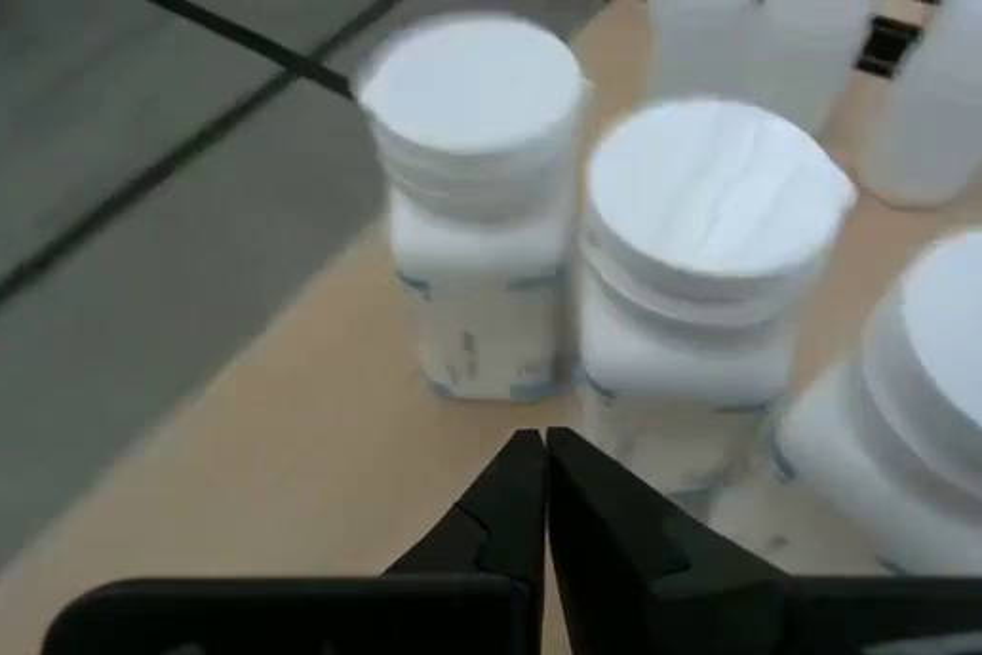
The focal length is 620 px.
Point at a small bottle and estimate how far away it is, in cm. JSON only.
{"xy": [807, 35], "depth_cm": 18.0}
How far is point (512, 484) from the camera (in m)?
0.08
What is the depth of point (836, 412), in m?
0.09
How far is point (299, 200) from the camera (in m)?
1.48
